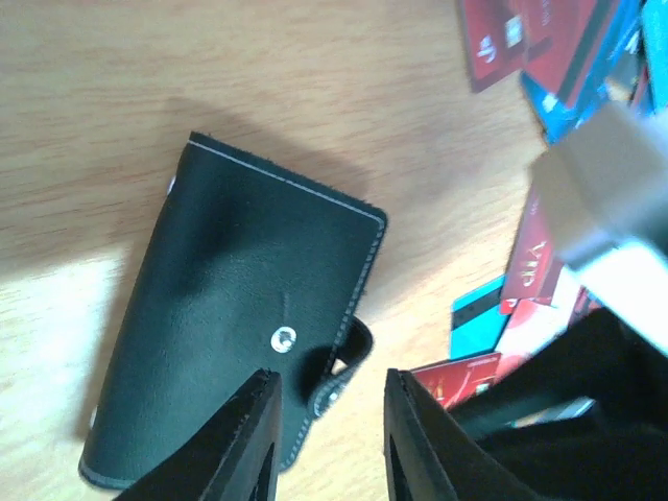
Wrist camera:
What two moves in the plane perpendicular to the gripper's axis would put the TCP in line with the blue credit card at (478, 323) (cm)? Move the gripper 8.3 centimeters to the right and 7.1 centimeters down.
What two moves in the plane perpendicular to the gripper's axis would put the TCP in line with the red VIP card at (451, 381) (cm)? In the end effector's frame, pointing the fingers straight at the red VIP card at (451, 381) calls for a shift of 6.8 centimeters to the right and 10.1 centimeters down.
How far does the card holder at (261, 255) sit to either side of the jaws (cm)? 2.2 centimeters to the left, more or less.
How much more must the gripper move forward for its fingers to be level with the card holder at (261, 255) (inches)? Roughly 1.6 inches ahead of the tips.
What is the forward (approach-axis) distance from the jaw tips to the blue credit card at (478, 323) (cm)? 12.4 centimeters more.
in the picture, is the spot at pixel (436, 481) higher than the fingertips No.
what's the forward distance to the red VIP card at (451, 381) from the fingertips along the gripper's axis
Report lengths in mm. 109 millimeters forward.
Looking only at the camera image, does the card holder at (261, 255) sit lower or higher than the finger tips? In the camera image, the card holder at (261, 255) appears higher than the finger tips.
